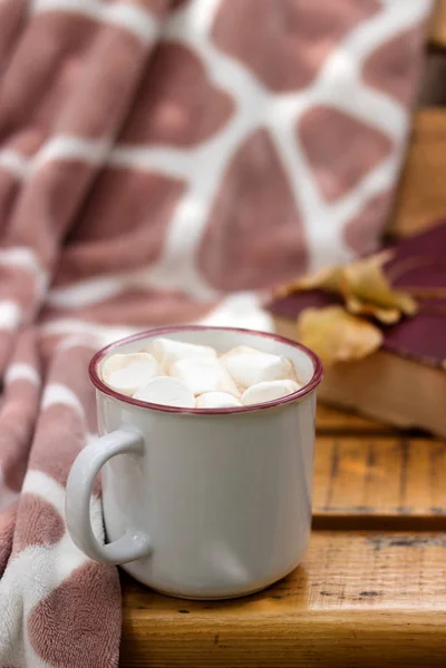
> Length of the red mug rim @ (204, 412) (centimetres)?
8.5 cm.
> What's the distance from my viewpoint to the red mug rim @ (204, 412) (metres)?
0.458 m.
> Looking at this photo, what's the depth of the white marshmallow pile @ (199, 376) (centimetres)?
48.7 cm.
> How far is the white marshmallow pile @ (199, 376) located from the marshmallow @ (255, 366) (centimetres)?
2.4 cm.
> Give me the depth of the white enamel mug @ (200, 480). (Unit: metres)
0.466 m.
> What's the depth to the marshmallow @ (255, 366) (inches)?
19.6 in.
